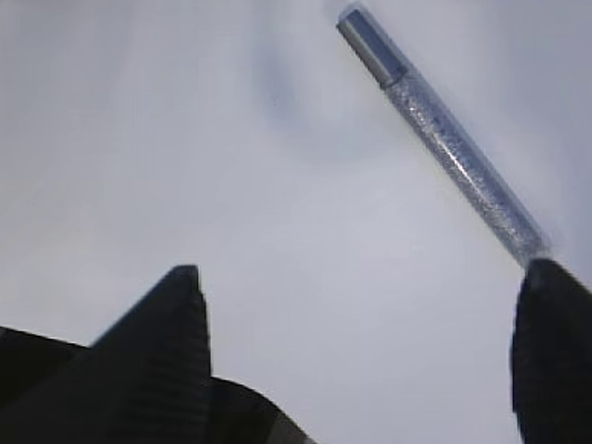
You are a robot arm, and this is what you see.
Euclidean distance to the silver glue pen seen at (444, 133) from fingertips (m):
0.184
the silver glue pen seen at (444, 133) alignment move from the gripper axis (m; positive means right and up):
[0.039, -0.053]
